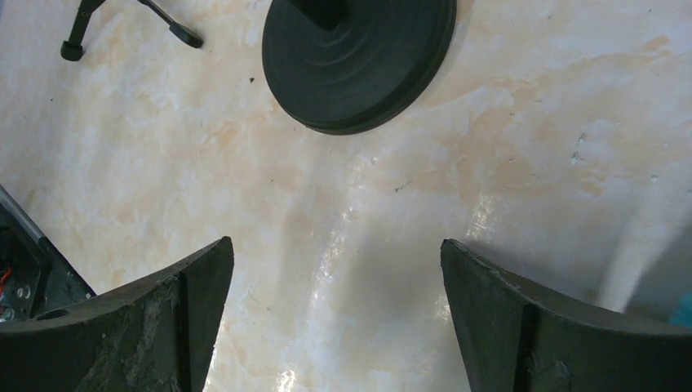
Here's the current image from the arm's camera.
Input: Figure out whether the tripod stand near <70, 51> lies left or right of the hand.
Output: Left!
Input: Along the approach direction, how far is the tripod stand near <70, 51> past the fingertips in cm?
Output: 26.0cm ahead.
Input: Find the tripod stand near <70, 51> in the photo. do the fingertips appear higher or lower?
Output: The fingertips are lower in the photo.
